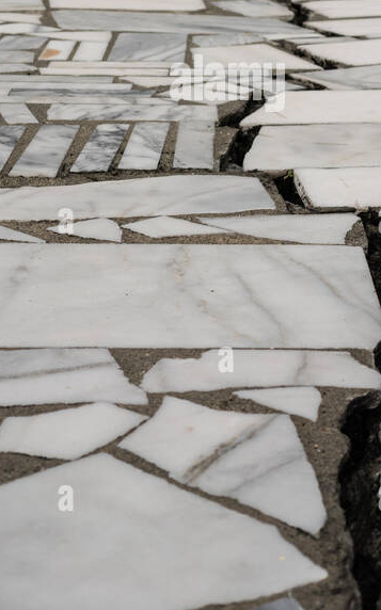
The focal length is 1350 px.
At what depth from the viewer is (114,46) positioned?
4008 mm

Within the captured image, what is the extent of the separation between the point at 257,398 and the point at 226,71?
78.0 inches

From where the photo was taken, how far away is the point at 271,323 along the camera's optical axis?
6.90 feet

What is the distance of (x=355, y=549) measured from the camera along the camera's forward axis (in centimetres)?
156

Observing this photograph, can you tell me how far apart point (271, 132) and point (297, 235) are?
69cm

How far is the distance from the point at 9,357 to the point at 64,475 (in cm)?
35

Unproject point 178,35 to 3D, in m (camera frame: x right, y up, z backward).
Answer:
(-0.04, 0.84, -4.14)

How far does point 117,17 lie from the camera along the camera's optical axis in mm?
4415

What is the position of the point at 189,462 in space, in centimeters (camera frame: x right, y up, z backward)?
(0, -19, -171)

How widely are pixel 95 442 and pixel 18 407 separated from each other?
0.47 feet

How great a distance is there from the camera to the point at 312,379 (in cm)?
193

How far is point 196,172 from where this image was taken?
2.84 m

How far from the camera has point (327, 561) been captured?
152cm

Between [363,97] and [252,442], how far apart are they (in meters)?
1.86

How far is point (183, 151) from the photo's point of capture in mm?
2975

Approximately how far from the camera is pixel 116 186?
2.76 m

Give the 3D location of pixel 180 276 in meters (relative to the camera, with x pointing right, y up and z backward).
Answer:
(-0.02, 0.05, -2.28)

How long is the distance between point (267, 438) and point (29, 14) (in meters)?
3.01
